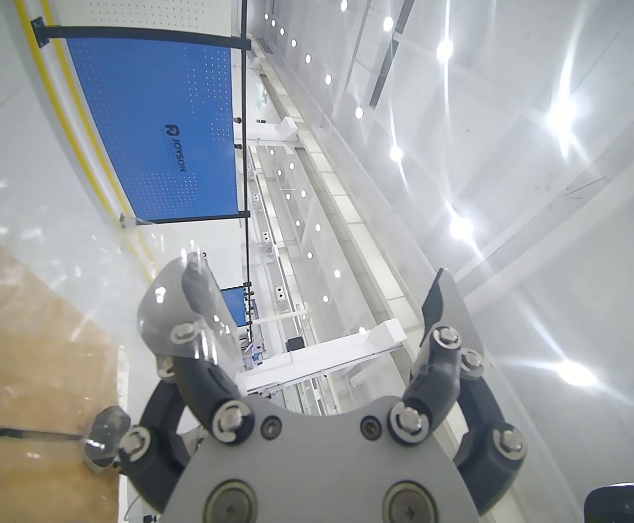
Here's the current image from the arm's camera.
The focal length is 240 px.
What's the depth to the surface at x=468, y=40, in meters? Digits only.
3.35
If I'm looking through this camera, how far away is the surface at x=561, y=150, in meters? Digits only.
2.73
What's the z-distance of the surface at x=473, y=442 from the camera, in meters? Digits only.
0.07
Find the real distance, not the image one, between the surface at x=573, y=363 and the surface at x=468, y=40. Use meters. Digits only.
4.94
